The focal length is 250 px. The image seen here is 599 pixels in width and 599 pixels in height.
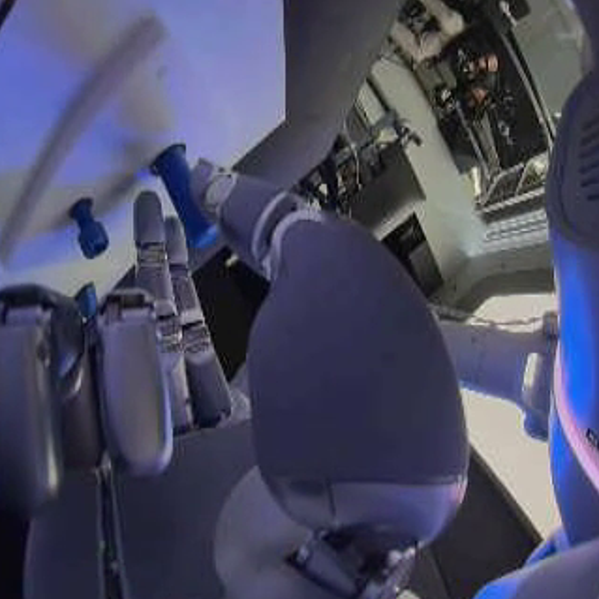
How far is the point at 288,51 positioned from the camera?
0.122 meters

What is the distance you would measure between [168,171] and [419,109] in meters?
3.387

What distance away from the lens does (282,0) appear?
8.3cm

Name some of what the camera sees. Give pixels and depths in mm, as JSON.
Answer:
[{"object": "small blue peg", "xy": [181, 173], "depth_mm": 105}]

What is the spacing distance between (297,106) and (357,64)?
82mm

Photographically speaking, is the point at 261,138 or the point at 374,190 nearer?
the point at 261,138

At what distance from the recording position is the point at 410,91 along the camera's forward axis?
2.496 meters

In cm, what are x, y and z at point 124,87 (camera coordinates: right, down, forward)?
(-5.7, -5.9, 6.0)

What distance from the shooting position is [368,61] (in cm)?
22.8

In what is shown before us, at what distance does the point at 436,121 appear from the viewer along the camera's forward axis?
2.602 metres

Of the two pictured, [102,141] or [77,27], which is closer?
[77,27]

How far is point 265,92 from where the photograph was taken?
14.3 cm

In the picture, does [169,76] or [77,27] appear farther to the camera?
[169,76]

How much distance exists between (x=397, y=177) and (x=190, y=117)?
1.571 m

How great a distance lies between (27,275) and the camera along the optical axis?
7.9 centimetres

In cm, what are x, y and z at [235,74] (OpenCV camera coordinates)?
(-2.8, -9.1, 10.4)

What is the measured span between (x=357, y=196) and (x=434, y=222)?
213.6cm

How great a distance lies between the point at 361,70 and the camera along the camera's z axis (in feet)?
0.782
